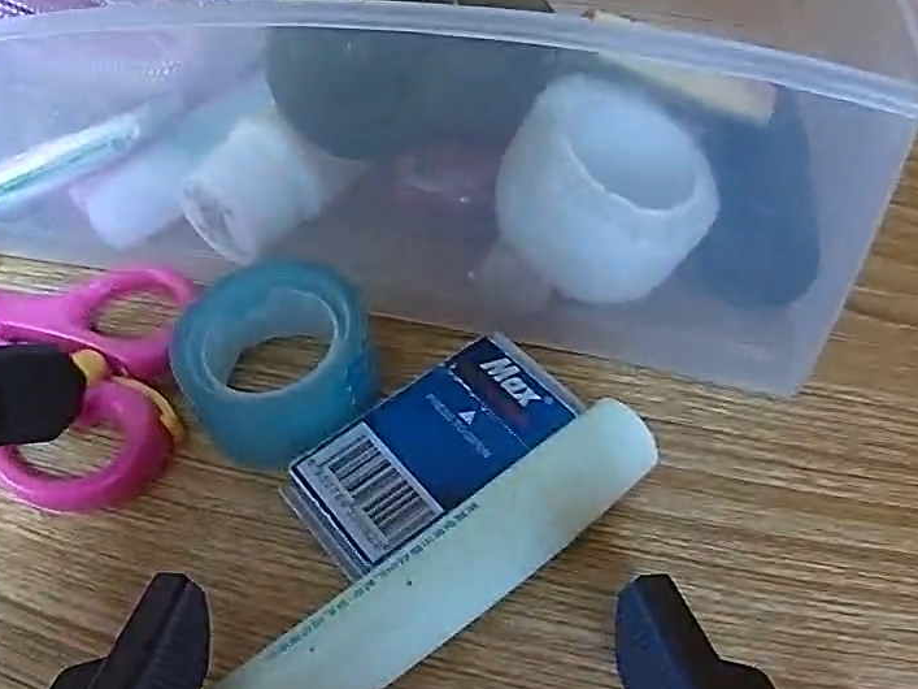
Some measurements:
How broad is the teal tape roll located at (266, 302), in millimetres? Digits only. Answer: 38
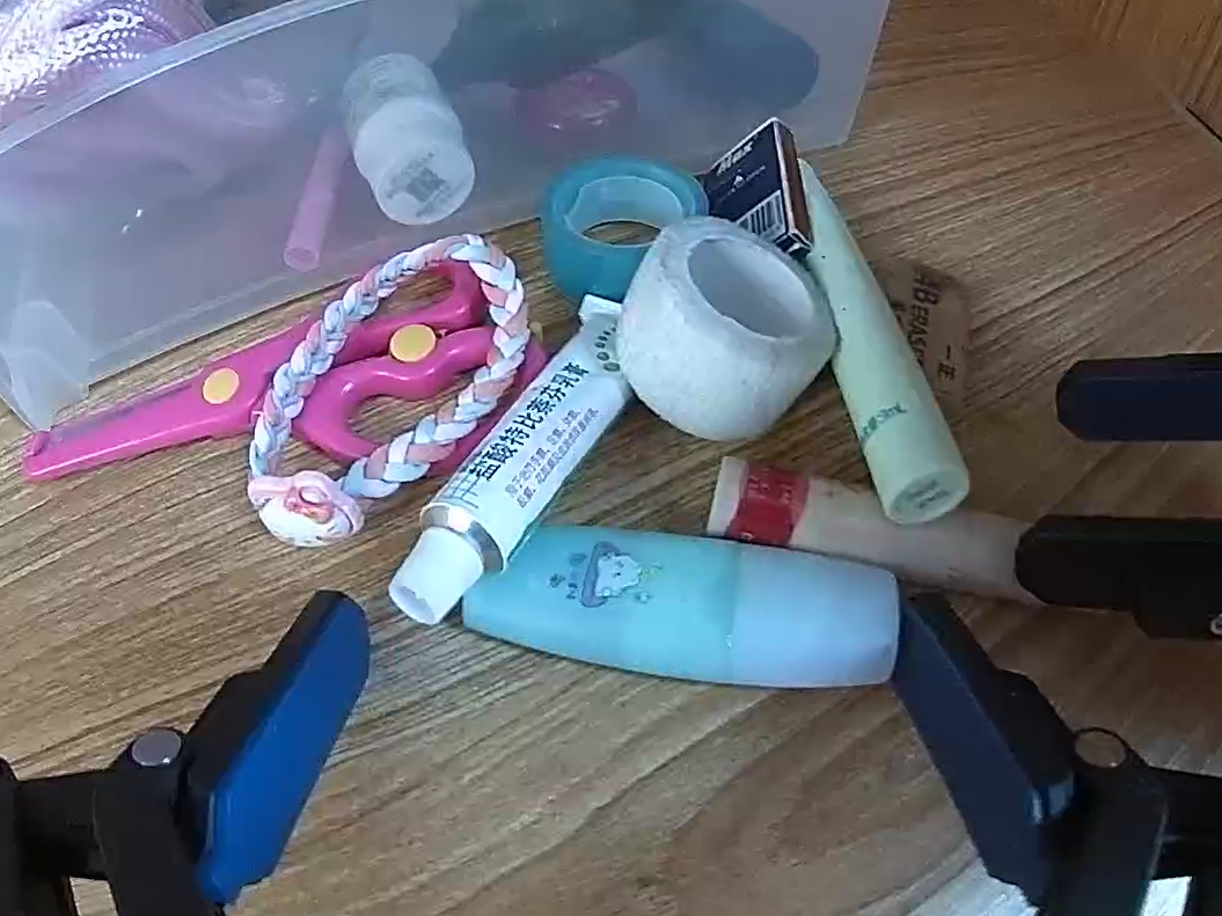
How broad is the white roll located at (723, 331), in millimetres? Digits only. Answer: 36
